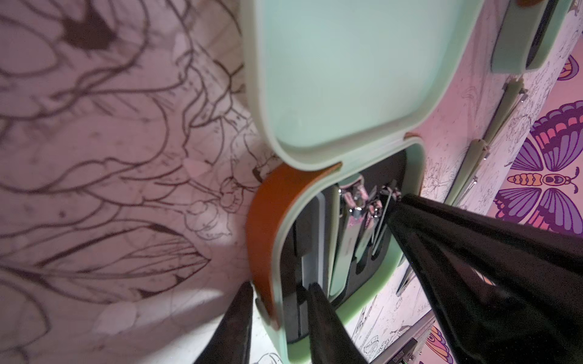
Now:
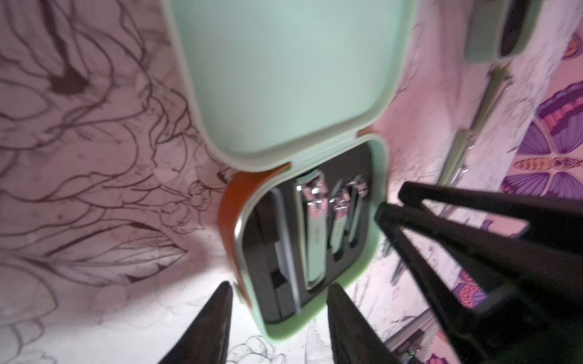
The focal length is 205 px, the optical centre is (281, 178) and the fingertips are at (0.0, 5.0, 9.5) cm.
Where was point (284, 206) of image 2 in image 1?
[324, 211]
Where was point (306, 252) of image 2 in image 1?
[334, 264]
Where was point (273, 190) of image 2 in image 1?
[318, 193]
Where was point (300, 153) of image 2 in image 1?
[351, 153]
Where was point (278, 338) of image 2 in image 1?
[295, 360]
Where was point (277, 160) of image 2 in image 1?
[328, 158]
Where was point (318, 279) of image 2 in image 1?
[338, 293]
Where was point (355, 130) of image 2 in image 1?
[403, 131]
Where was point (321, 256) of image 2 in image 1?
[346, 269]
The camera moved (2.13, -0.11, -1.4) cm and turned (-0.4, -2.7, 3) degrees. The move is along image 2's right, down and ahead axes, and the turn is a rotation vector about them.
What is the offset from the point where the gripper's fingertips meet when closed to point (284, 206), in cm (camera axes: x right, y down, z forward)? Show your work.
Match in image 1: (324, 211)
Lens distortion: small
Corrected for the turn = (324, 211) rotated by (0.4, 2.7, -3) degrees = (336, 207)
Disparity in x = 336 - 284 = 52 px
Pixels from centre = 336 - 281 = 55 px
Depth = (focal length × move right - pixels from centre × move ahead) / disparity = (205 × 2.13 - 55 × (-1.4)) / 52 = (436.65 - (-77)) / 52 = 513.65 / 52 = 9.9 cm
Right of the camera = (x - centre x) × depth / focal length = (284 - 281) × 9.9 / 205 = 0.1 cm
Down from the camera = (y - centre y) × depth / focal length = (206 - 178) × 9.9 / 205 = 1.4 cm
From the fingertips = (right, down, depth) - fingertips = (0.1, 1.4, 9.9) - (0.0, 5.0, 9.5) = (0.1, -3.6, 0.4) cm
Between the fingers? no
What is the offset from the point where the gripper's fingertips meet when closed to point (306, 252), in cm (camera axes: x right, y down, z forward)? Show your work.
Match in image 1: (334, 264)
Lens distortion: small
Corrected for the turn = (334, 264) rotated by (0.4, 2.7, -3) degrees = (349, 260)
Disparity in x = 349 - 306 = 43 px
Pixels from centre = 349 - 281 = 68 px
Depth = (focal length × move right - pixels from centre × move ahead) / disparity = (205 × 2.13 - 68 × (-1.4)) / 43 = (436.65 - (-95.2)) / 43 = 531.85 / 43 = 12.4 cm
Right of the camera ≈ 1.5 cm
Down from the camera ≈ 4.2 cm
From the fingertips = (right, down, depth) - fingertips = (1.5, 4.2, 12.4) - (0.0, 5.0, 9.5) = (1.5, -0.8, 2.9) cm
Between the fingers? no
